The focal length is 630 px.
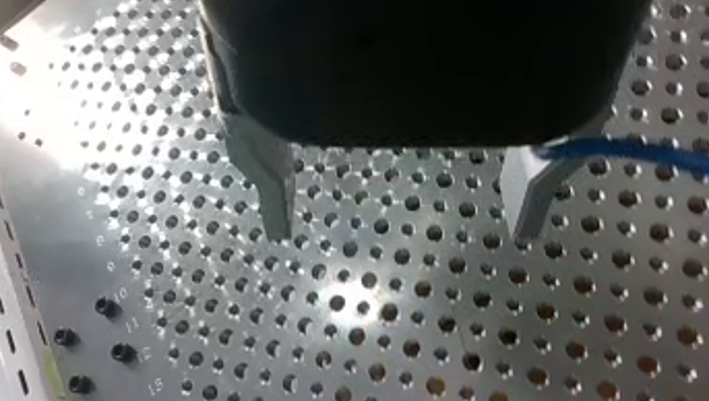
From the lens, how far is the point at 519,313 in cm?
28.5

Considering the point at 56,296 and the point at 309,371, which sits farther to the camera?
the point at 56,296

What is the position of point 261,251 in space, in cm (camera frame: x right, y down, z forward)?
(-5.0, 2.7, 34.0)

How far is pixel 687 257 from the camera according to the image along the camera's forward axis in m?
0.27

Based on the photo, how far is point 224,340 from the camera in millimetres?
332

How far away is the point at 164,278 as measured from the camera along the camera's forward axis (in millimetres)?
354

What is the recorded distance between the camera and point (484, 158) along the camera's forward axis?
0.32 m

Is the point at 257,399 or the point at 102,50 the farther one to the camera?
the point at 102,50

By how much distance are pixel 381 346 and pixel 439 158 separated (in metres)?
0.10

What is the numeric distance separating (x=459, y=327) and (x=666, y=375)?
3.40 inches

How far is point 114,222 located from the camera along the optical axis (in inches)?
14.98

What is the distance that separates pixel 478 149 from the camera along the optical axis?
1.047 ft

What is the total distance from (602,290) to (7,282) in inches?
25.72

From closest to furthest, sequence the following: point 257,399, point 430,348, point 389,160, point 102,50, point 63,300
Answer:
point 430,348 → point 257,399 → point 389,160 → point 63,300 → point 102,50

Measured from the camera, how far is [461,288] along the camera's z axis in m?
0.30

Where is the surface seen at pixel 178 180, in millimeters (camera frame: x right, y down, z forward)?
(-105, -12, 376)

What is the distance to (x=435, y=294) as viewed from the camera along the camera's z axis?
300mm

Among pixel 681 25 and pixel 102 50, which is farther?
pixel 102 50

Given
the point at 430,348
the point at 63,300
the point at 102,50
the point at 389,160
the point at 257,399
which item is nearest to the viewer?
the point at 430,348

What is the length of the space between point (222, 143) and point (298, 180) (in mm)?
60

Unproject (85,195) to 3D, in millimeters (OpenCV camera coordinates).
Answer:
(-169, -3, 395)

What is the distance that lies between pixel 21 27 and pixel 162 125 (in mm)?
172

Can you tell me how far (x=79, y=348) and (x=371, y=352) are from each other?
0.17 m
